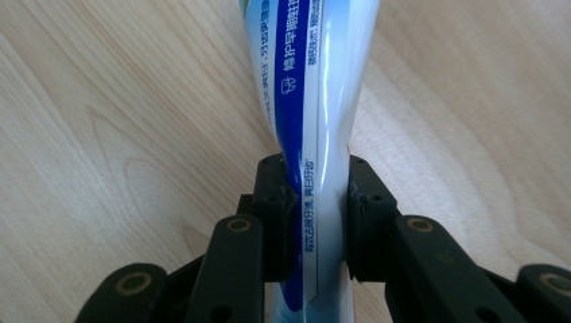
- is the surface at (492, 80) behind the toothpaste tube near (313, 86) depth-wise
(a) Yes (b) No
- (a) Yes
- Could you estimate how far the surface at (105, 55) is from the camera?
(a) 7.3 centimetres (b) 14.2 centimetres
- (b) 14.2 centimetres
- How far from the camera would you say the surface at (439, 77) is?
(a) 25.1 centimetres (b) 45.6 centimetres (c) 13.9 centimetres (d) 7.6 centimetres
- (c) 13.9 centimetres
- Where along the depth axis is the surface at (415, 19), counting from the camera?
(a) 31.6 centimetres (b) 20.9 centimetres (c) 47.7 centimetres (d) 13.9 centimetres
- (d) 13.9 centimetres
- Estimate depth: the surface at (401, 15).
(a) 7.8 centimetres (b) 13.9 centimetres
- (b) 13.9 centimetres
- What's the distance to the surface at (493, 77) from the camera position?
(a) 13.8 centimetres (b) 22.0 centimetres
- (a) 13.8 centimetres
